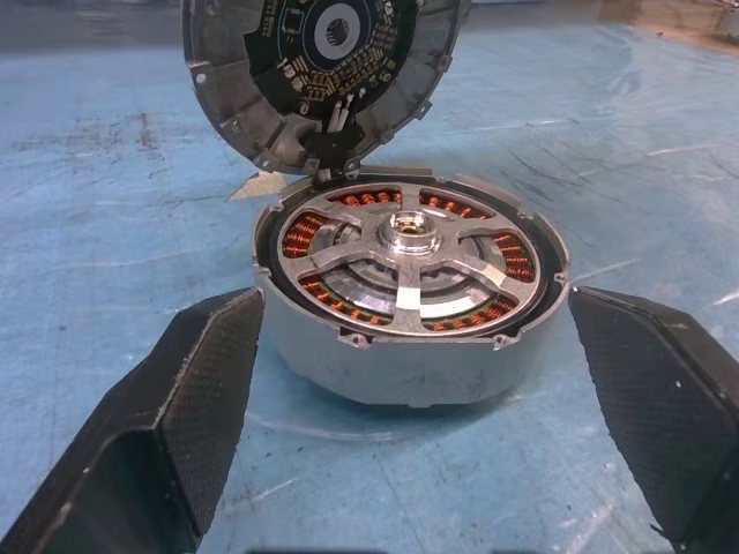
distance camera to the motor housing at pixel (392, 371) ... 108 millimetres
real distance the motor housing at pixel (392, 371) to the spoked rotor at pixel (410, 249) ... 42 millimetres
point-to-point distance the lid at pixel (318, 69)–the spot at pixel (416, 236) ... 59 millimetres
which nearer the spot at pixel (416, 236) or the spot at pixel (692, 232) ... the spot at pixel (416, 236)
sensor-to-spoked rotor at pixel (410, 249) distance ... 136 millimetres
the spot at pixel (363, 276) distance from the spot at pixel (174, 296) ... 73 millimetres
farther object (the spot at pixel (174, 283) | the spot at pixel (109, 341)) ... the spot at pixel (174, 283)
